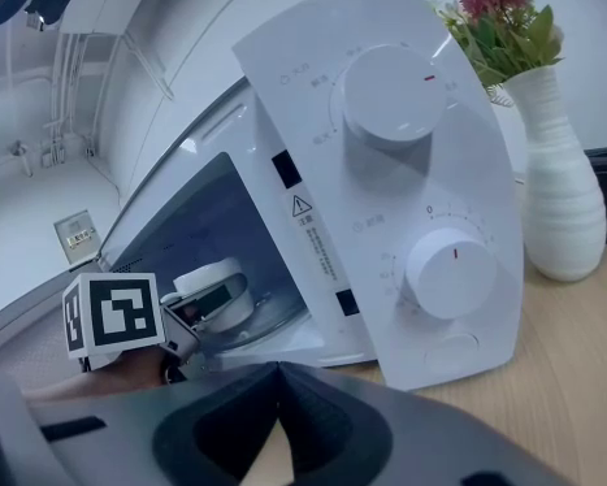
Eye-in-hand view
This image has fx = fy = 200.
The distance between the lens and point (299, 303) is 24cm.
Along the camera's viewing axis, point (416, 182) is 8cm out.
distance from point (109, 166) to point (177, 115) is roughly 189cm
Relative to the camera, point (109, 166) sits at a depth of 188cm.
